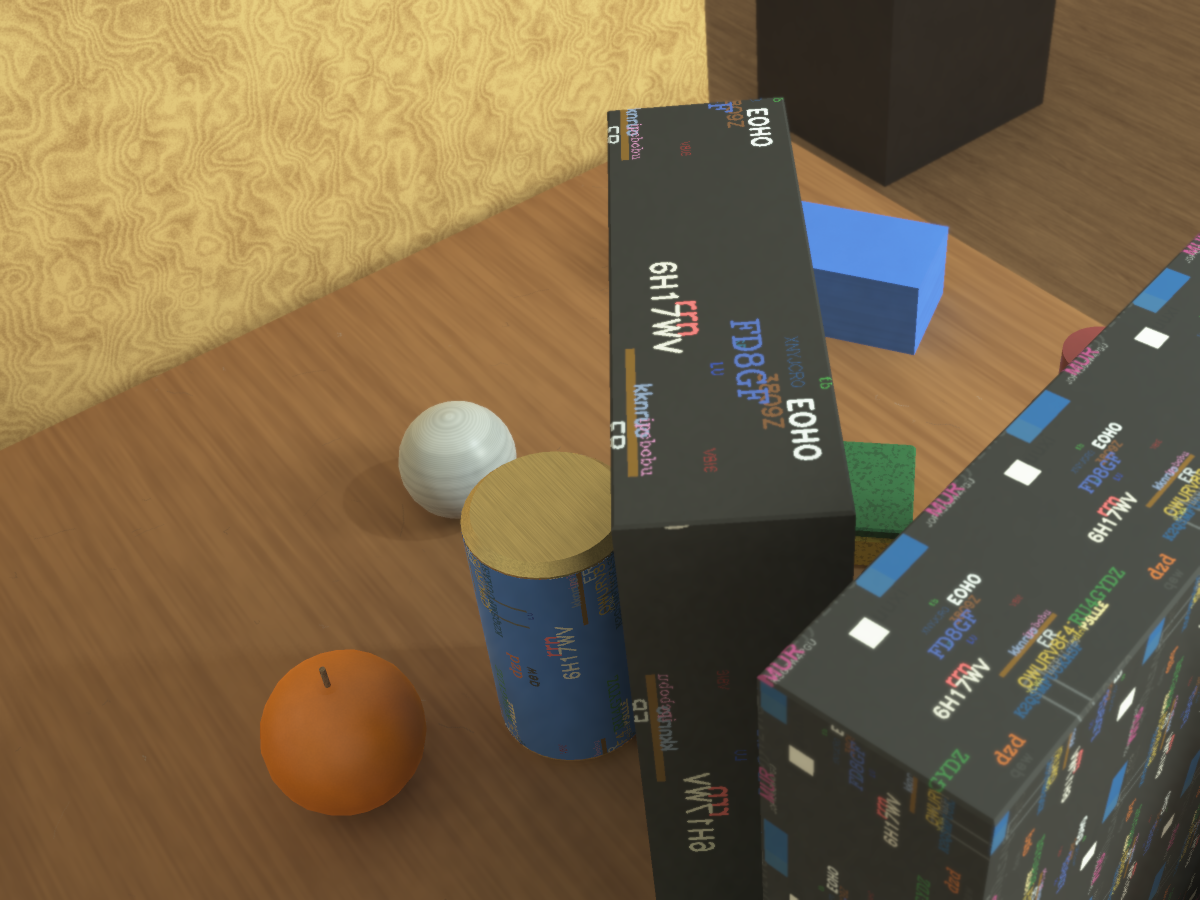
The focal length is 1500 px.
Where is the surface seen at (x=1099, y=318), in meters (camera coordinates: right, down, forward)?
(0.741, -0.195, 2.231)

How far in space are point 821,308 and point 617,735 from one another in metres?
0.286

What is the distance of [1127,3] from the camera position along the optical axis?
289.8cm

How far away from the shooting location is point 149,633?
699 millimetres

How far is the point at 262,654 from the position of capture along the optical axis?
684mm

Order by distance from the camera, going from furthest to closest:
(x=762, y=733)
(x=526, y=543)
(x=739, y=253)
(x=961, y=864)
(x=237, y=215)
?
(x=237, y=215) → (x=526, y=543) → (x=739, y=253) → (x=762, y=733) → (x=961, y=864)

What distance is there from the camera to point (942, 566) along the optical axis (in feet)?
1.007

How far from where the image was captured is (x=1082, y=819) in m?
0.317

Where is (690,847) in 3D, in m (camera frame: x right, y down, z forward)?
(0.027, 0.117, 0.442)

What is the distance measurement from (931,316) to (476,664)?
322 mm

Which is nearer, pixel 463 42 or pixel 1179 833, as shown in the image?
pixel 1179 833

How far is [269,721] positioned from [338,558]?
143mm

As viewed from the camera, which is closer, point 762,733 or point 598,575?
point 762,733

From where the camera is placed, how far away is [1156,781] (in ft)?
1.196

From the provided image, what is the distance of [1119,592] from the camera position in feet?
0.978

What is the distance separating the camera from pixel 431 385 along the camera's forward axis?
810mm

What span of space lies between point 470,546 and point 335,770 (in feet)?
0.344
